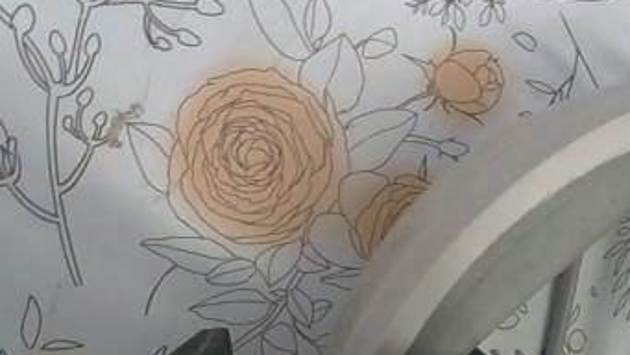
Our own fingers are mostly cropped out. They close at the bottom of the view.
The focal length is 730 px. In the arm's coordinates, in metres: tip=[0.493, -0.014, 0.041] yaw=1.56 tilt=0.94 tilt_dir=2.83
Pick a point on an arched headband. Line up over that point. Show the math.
Arched headband: at (392, 313)
Spot straight below the gripper: (333, 353)
Gap right in the image ≈ -0.001 m
Gap up in the image ≈ 0.010 m
Image right, in the arm's axes = (cos(yaw), sin(yaw)) = (cos(1.56), sin(1.56)) = (0.011, 1.000)
Image up, in the arm's axes = (-sin(yaw), cos(yaw)) = (-1.000, 0.011)
Move = gap right × image right + gap up × image up = -0.001 × (0.011, 1.000) + 0.010 × (-1.000, 0.011) = (-0.010, -0.001) m
Target = tip + move = (0.493, -0.014) + (-0.010, -0.001) = (0.483, -0.015) m
Length of the move = √((-0.010)² + (-0.001)²) = 0.010 m
Lined up before moving (within 0.02 m)? 0.010 < 0.02, so yes
